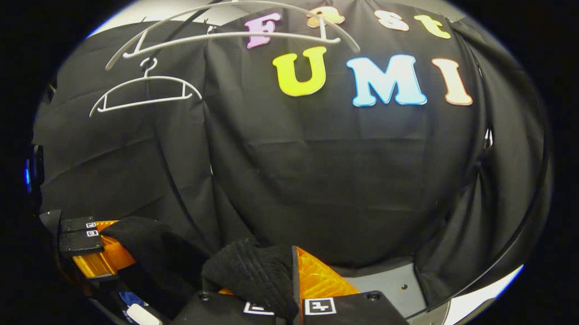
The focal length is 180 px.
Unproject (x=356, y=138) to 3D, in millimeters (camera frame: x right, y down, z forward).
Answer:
(311, -133, 785)

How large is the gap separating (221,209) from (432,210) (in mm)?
1236

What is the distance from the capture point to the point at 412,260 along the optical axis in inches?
31.05

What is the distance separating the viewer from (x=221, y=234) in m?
1.002

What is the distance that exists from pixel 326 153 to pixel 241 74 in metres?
0.740

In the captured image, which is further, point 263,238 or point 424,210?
point 263,238

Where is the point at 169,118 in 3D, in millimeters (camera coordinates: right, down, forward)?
(-644, -283, 771)

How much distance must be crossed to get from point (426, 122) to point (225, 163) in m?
1.133

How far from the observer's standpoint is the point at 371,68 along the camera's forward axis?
688 mm

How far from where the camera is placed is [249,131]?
97.5cm

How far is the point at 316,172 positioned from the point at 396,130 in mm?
461

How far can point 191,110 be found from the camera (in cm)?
92.5

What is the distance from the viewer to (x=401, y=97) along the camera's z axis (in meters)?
0.663

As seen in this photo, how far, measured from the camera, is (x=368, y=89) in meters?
0.728

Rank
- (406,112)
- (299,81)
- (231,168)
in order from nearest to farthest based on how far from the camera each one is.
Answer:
(406,112) < (299,81) < (231,168)

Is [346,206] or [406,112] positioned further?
[346,206]

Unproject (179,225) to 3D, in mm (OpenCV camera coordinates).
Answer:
(-582, 367, 744)

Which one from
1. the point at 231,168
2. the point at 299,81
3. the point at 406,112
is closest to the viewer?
the point at 406,112

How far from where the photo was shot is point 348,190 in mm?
835

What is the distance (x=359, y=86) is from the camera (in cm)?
74.4

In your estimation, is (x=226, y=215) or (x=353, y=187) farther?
(x=226, y=215)

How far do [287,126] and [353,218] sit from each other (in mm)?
649

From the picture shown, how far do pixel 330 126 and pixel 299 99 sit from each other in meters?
0.225
